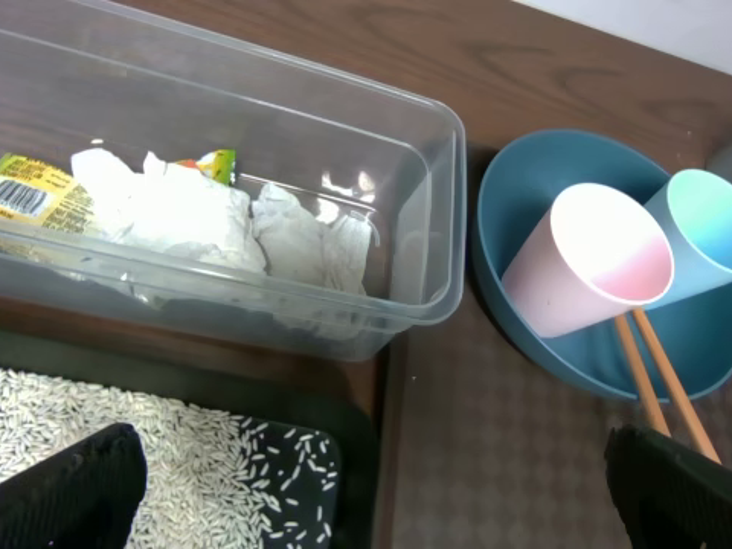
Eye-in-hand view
Report the depth value at pixel 619,264. In inches, please. Answer in a sentence. -> The photo places pixel 619,264 at a depth of 11.6 inches.
Please tell me the depth of the snack wrapper at 17,189 as seen from the camera. In inches, please. Answer in a sentence. -> The distance between the lens and the snack wrapper at 17,189 is 10.5 inches.
What distance is pixel 109,296 from the camera at (inches)? Answer in a sentence. -> Looking through the camera, pixel 109,296 is about 10.0 inches away.
How far off is pixel 304,324 from whoever took this picture (inches)? Answer in a sentence. -> The camera is separated from pixel 304,324 by 9.7 inches.
Does the camera see pixel 560,406 at a greater distance than pixel 200,488? Yes or no? -> Yes
camera to pixel 577,203 distance pls
In inches, please. Answer in a sentence. -> Pixel 577,203 appears at a camera distance of 11.2 inches.
distance from camera to pixel 398,279 (inches)? Answer in a sentence. -> Relative to the camera, pixel 398,279 sits at a depth of 11.7 inches.
Between the snack wrapper at 17,189 and pixel 398,279, how far is it (inches)? Answer in a sentence. -> The straight-line distance between pixel 398,279 and the snack wrapper at 17,189 is 8.4 inches.
